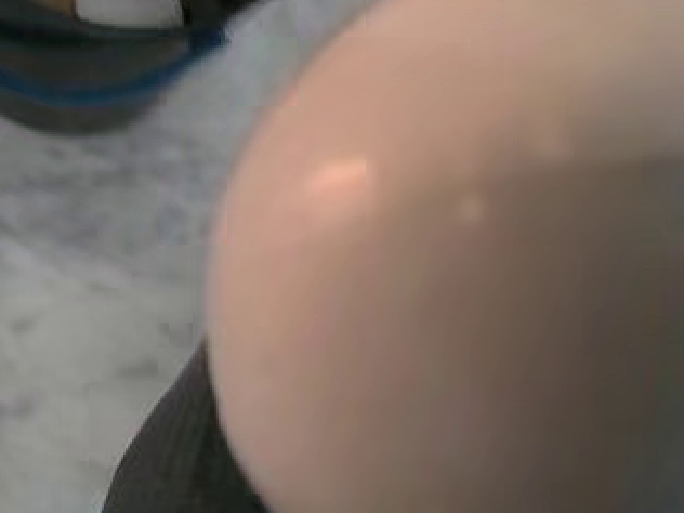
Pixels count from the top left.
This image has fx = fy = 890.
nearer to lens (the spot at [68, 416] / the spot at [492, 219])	The spot at [492, 219]
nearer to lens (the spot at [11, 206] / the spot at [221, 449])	The spot at [221, 449]
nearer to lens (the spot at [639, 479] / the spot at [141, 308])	The spot at [639, 479]
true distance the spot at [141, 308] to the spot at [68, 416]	10.7 centimetres
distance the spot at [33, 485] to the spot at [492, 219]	72.4 centimetres
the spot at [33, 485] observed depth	70.4 centimetres
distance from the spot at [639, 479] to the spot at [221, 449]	2.8 centimetres
